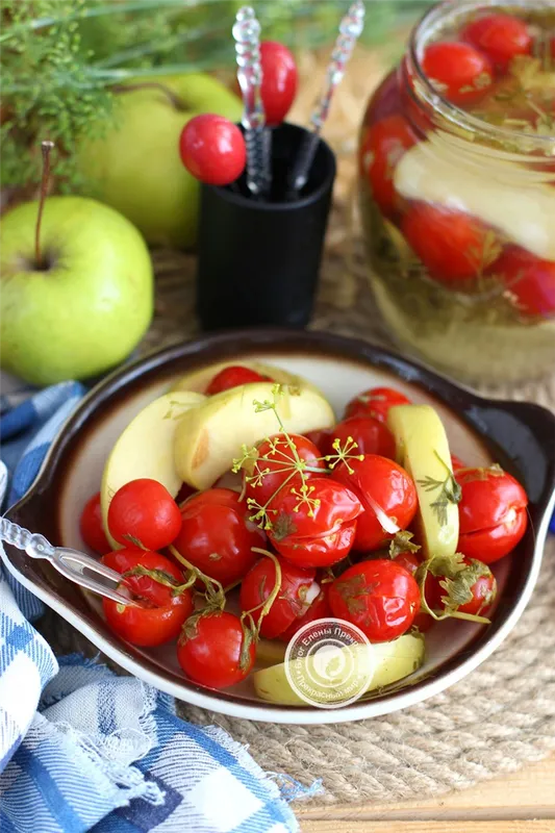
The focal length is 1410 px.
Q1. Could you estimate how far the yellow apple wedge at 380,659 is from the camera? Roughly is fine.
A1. 49 cm.

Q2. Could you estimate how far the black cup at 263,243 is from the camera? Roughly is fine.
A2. 60 cm.

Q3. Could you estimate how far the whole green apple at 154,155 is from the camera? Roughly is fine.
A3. 65 cm.

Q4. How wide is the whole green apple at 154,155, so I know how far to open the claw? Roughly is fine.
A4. 7 cm.

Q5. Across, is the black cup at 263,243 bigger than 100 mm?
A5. No.

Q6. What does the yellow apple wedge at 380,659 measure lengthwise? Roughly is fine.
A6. 6 cm.

